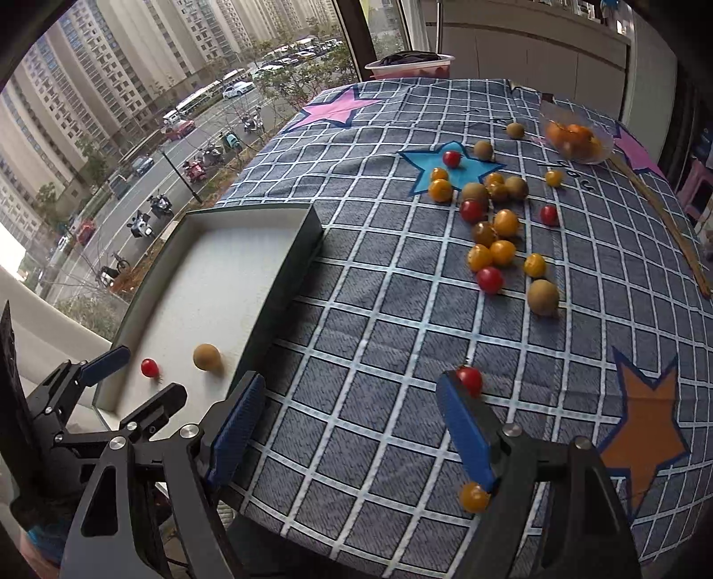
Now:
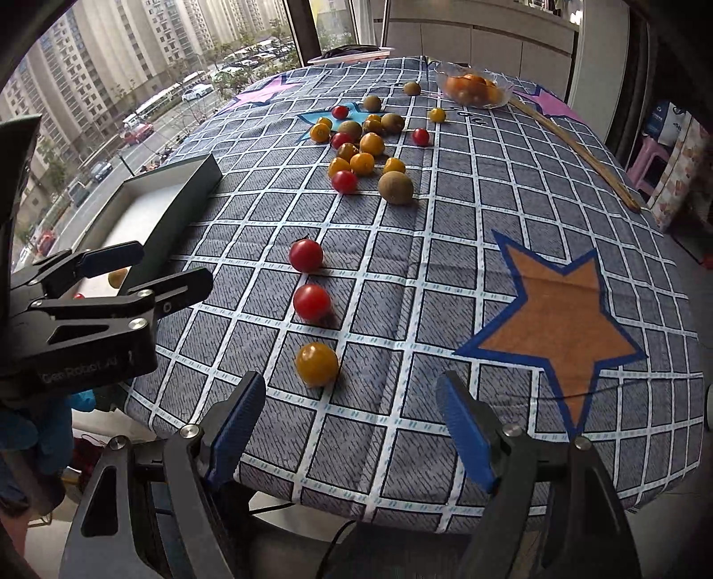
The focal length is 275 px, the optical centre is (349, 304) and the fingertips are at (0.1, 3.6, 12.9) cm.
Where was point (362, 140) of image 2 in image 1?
[497, 216]
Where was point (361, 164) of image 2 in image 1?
[505, 256]
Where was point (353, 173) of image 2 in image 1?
[498, 269]
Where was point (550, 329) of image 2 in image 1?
[636, 443]
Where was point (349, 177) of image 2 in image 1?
[496, 276]
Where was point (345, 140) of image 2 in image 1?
[477, 212]
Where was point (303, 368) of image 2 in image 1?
[469, 504]
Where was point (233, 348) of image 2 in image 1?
[385, 473]
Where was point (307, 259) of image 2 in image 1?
[470, 388]
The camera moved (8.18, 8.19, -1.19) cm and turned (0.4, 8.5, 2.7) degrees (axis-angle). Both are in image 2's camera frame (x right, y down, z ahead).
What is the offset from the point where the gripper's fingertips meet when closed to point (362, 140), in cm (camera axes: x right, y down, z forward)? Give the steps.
In image 1: (497, 216)
Lens distortion: too large to triangulate
Depth by eye ≈ 23.4 cm
Right of the camera ≈ 1.3 cm
Down from the camera ≈ -16.0 cm
From the fingertips = (right, down, depth) - fingertips = (1.3, -16.0, 23.4) - (0.1, 3.6, 12.9) = (1.2, -19.6, 10.5) cm
Would the fingertips close on that exact spot? no
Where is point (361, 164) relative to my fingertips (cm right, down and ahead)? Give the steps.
In image 1: (505, 256)
Lens distortion: too large to triangulate
Depth by eye ≈ 21.9 cm
Right of the camera ≈ 1.1 cm
Down from the camera ≈ -12.3 cm
From the fingertips = (right, down, depth) - fingertips = (1.1, -12.3, 21.9) - (0.1, 3.6, 12.9) = (1.0, -15.9, 9.0) cm
Would the fingertips close on that exact spot? no
